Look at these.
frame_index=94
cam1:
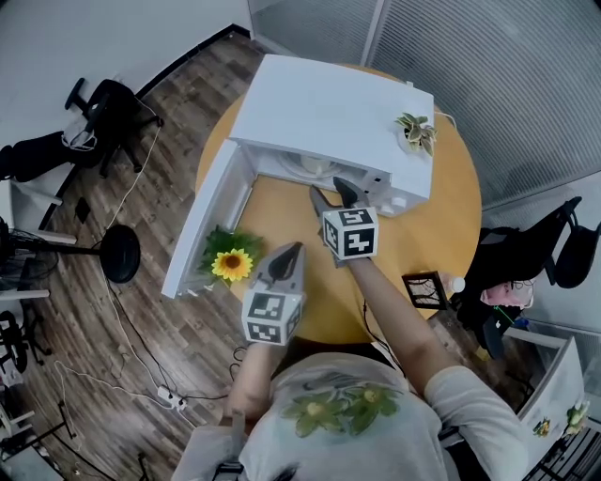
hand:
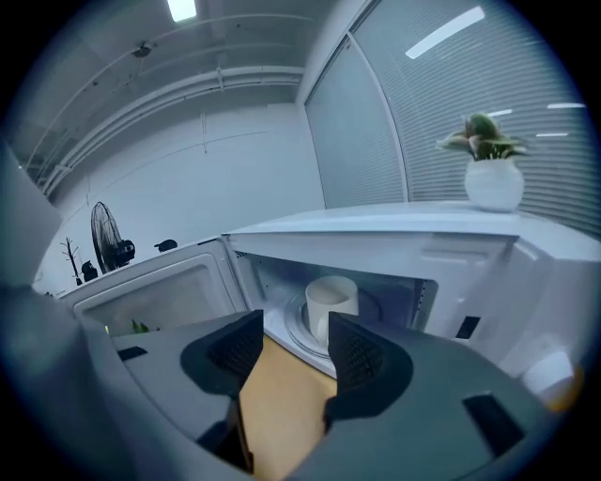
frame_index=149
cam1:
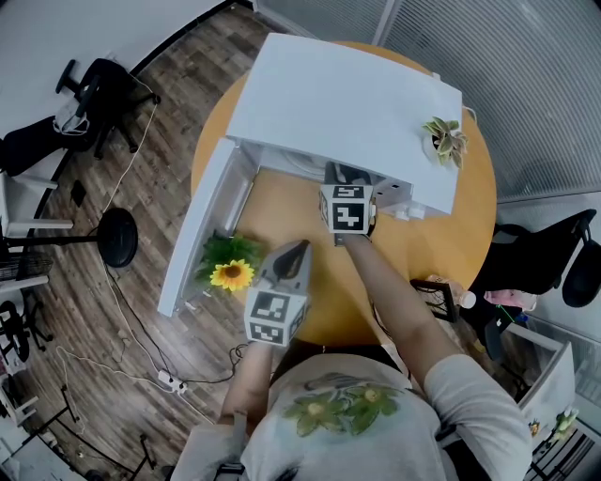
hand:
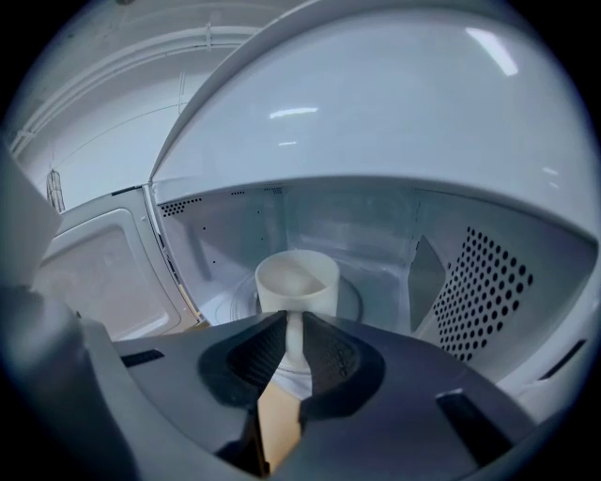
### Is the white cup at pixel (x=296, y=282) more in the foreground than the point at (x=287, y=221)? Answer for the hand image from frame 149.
yep

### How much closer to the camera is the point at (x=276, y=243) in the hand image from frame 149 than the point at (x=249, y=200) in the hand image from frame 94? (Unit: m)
1.33 m

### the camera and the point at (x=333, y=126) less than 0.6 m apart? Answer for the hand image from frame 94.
nope

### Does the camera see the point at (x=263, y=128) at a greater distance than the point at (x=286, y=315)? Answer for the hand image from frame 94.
yep

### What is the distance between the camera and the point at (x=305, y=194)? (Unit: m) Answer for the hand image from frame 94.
1.81 m

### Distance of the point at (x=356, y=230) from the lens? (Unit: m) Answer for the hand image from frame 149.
0.29 m

